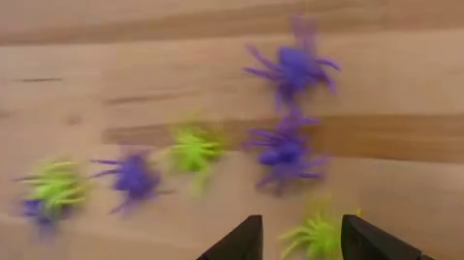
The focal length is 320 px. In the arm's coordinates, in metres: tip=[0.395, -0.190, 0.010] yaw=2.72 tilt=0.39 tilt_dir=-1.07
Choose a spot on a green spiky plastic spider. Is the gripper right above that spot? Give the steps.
Green spiky plastic spider: at (317, 235)
Going straight down, the gripper lands at: (315, 217)
Error right in the image ≈ 0.001 m
Error up in the image ≈ -0.007 m
Image right, in the arm's axes = (cos(yaw), sin(yaw)) = (cos(2.72), sin(2.72)) = (-0.912, 0.409)
Image up, in the arm's axes = (-sin(yaw), cos(yaw)) = (-0.409, -0.912)
Move = error right × image right + error up × image up = 0.001 × (-0.912, 0.409) + (-0.007) × (-0.409, -0.912) = (0.002, 0.007) m
Goal = tip + move = (0.395, -0.190) + (0.002, 0.007) = (0.397, -0.183) m
Length of the move = √(0.002² + 0.007²) = 0.007 m
Lined up (within 0.02 m)? 0.007 < 0.02, so yes
